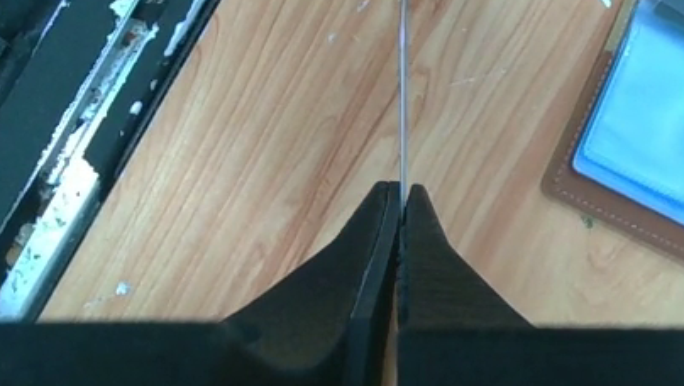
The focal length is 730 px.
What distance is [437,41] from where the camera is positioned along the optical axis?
0.26m

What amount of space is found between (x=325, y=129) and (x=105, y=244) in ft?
0.27

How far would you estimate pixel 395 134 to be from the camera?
0.855 ft

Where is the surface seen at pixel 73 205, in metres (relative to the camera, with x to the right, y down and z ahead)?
(-0.089, 0.003, 0.258)

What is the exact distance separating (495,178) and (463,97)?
0.03 metres

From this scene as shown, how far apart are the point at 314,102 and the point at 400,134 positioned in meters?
0.03

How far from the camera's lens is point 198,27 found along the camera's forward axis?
255mm

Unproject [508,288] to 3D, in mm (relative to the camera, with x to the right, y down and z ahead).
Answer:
(62, 35, 267)

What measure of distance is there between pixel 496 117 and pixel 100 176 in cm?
13.9

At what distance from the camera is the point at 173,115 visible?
0.841ft

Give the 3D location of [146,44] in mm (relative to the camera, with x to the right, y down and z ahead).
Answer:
(-66, -51, 254)

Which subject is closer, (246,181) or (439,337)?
(439,337)

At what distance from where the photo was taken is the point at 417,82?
0.26 metres

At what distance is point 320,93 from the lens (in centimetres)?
25.8

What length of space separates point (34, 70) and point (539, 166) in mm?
178

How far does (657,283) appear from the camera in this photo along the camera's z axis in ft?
0.89

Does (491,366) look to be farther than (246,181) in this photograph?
No

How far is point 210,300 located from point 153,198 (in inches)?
1.57

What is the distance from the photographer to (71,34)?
9.94 inches

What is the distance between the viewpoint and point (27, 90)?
0.25 metres

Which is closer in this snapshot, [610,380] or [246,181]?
[610,380]
